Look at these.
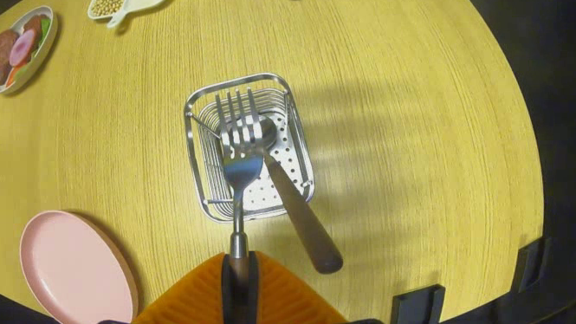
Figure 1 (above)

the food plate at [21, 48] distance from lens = 27.2 centimeters
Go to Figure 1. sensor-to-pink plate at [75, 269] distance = 24.9 centimeters
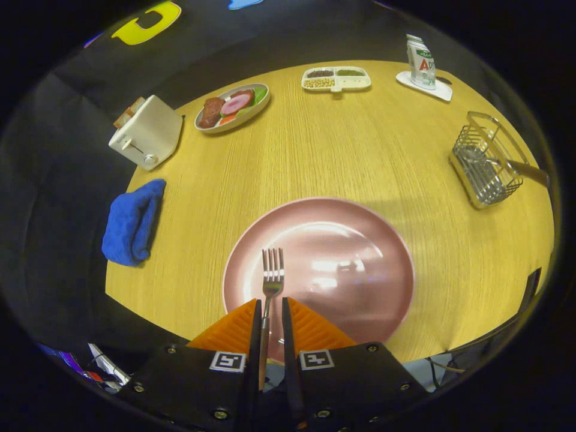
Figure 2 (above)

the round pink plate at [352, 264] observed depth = 19.2 centimeters
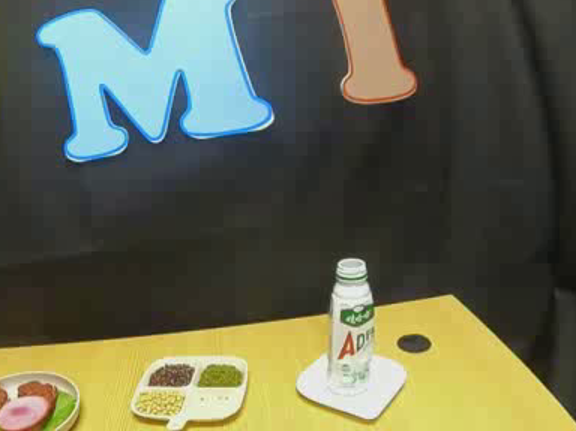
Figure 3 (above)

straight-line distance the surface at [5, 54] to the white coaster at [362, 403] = 79.2 centimeters
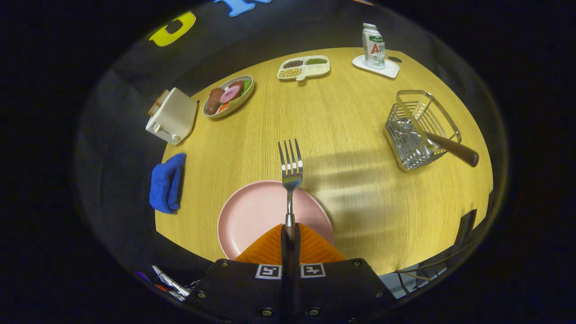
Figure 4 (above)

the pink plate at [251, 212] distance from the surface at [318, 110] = 25.8 centimeters
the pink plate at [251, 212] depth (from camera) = 23.7 centimeters
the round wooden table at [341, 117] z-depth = 25.4 centimeters
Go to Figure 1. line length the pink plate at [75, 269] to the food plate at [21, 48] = 43.5 centimeters
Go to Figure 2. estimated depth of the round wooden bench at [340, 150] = 25.8 centimeters
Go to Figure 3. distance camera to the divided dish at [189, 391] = 60.8 centimeters
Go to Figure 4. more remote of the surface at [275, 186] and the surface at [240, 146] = The surface at [240, 146]
